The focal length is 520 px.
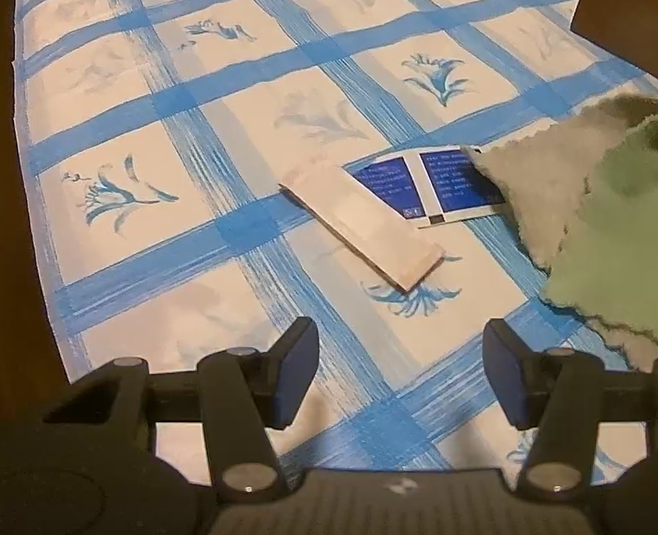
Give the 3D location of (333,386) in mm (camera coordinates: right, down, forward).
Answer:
(1, 51, 220)

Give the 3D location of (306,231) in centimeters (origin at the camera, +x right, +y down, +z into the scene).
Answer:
(-1.1, -1.8, 26.2)

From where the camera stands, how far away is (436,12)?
1.266 feet

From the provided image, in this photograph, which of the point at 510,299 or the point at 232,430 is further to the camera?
the point at 510,299

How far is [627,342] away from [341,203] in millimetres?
163

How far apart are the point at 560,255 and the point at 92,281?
0.784 feet

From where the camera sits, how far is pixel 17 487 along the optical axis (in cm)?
5.7

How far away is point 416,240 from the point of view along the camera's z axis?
0.841ft

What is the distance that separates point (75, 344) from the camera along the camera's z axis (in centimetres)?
22.3

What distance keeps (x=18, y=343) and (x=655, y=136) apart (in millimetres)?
936

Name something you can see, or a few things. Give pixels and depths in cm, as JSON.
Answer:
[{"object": "blue leaflet", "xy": [424, 182], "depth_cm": 27.9}, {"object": "flat pink sachet", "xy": [362, 223], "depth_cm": 26.0}]

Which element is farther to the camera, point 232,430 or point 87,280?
point 87,280

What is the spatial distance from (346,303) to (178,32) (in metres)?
0.254

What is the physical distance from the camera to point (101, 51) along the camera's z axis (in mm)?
342

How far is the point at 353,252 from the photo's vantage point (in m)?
0.257

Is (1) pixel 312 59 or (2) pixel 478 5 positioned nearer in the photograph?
(1) pixel 312 59

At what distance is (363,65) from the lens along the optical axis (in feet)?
1.113

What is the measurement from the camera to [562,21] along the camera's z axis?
39.3 centimetres
